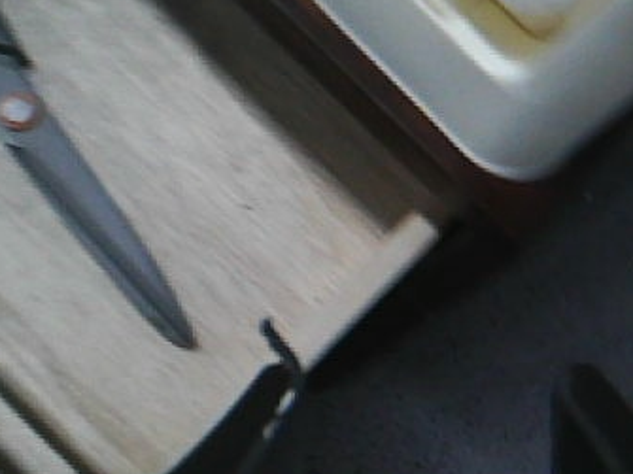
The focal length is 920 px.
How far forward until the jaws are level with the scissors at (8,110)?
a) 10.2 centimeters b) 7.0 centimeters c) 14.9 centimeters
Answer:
c) 14.9 centimeters
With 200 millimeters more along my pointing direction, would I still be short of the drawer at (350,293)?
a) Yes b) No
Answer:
b) No
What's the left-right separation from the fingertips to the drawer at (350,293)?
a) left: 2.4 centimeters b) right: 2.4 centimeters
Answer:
a) left: 2.4 centimeters
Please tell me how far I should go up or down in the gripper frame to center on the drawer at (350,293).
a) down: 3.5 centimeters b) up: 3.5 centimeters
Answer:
a) down: 3.5 centimeters
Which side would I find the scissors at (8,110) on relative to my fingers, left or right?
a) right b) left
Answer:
b) left
